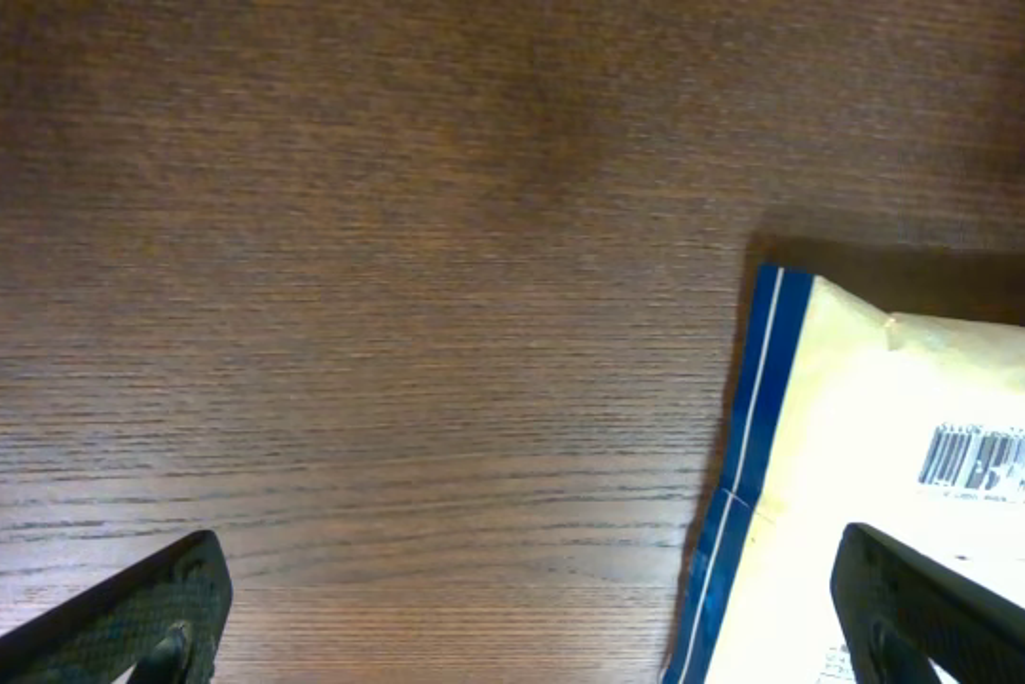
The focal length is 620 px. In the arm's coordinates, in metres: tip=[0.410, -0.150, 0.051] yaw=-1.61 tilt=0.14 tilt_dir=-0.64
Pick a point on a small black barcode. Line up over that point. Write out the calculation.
Small black barcode: at (982, 458)
Where the gripper would land: (512, 397)
Offset right in the image ~ 0.109 m
Offset up in the image ~ -0.008 m
Image right, in the arm's axes = (cos(yaw), sin(yaw)) = (cos(-1.61), sin(-1.61)) = (-0.039, -0.999)
Image up, in the arm's axes = (-sin(yaw), cos(yaw)) = (0.999, -0.039)
Move = offset right * image right + offset up * image up = 0.109 * (-0.039, -0.999) + (-0.008) * (0.999, -0.039) = (-0.012, -0.109) m
New position = tip + move = (0.410, -0.150) + (-0.012, -0.109) = (0.398, -0.259) m
Distance to move = sqrt((-0.012)**2 + (-0.109)**2) = 0.110 m
Lined up already (within 0.02 m)? 0.110 >= 0.02, so no
